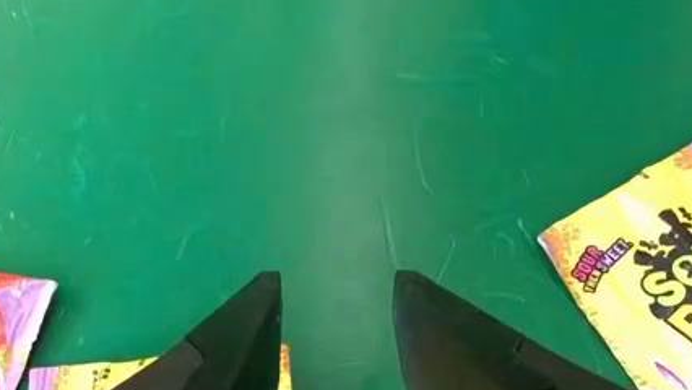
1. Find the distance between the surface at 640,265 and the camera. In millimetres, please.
160 millimeters
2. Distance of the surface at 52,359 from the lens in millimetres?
148 millimeters
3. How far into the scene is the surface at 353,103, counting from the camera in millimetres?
190 millimeters
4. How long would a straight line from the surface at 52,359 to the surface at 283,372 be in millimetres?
71 millimeters
